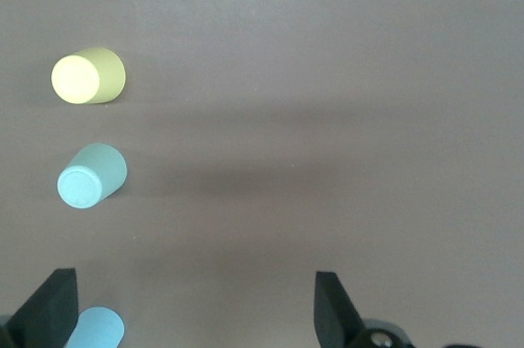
Is the yellow cup at 91,75 positioned to the left or right of the gripper in this frame? left
Is the blue cup at 95,173 positioned to the left or right of the gripper in this frame? left
How much reach is still needed along the approach axis to get level with the yellow cup at 91,75 in cm? Roughly is fine. Say it as you would aloud. thirty-two centimetres
In the gripper frame, how far must I translate up or down so I'm aligned with the yellow cup at 91,75 in cm? Roughly is fine. Say it as you would aloud. up: nine centimetres
How far in front of the tool tip does the blue cup at 95,173 sit along the tool axis, ignoring sideways offset in cm? Roughly is fine. Say it as you would aloud. thirty-three centimetres
